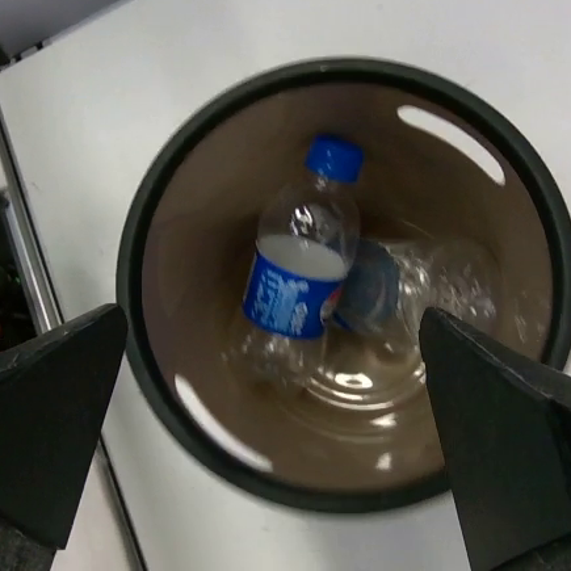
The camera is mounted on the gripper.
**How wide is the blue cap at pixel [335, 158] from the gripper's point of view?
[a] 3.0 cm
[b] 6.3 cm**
[a]

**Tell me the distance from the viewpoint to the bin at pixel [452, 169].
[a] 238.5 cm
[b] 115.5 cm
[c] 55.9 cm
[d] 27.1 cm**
[d]

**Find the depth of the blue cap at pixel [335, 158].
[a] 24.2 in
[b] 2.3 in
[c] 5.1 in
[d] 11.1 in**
[d]

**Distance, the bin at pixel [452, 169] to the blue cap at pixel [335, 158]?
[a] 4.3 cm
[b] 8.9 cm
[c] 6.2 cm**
[c]

